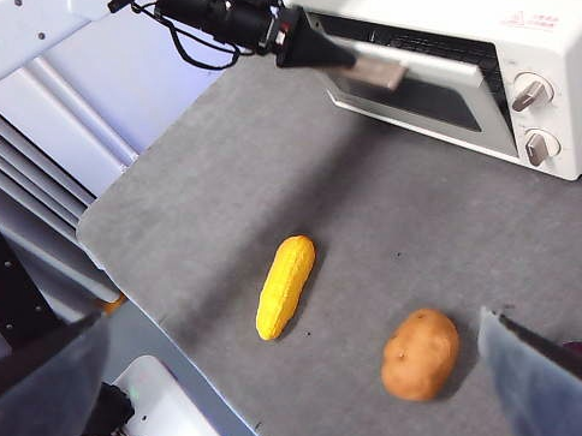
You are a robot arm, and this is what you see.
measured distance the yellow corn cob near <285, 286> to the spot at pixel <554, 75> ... 0.35 meters
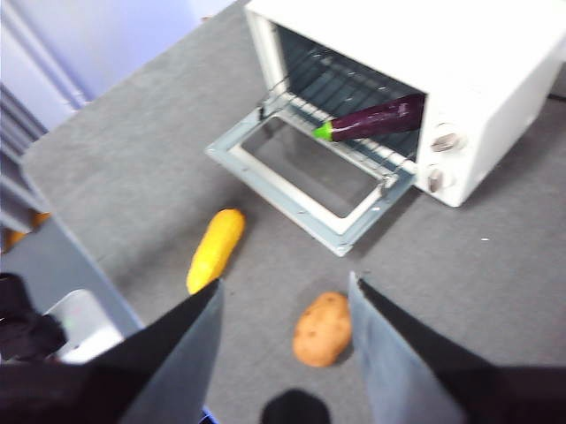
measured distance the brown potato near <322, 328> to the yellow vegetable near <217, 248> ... 0.19 meters
